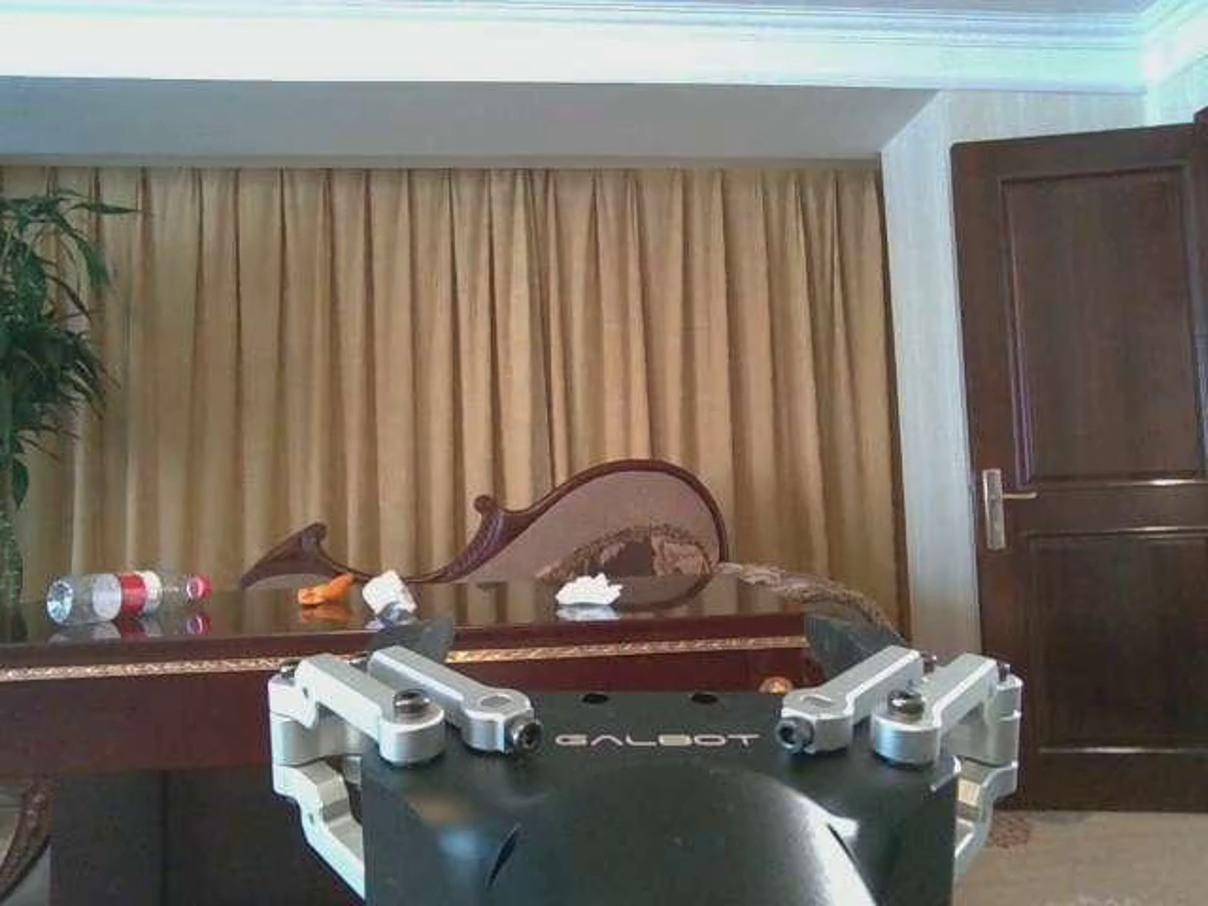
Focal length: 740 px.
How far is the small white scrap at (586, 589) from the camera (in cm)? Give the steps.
Actual span ≈ 8.4 cm
Opposite edges: (559, 589), (621, 589)
Apparent span = 621 - 559 = 62 px
Distance from the camera = focal length · actual span / apparent span = 740 · 8.4 / 62 = 100.3 cm
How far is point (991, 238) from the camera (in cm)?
224.4
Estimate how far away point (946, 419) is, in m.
2.42
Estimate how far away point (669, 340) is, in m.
3.13
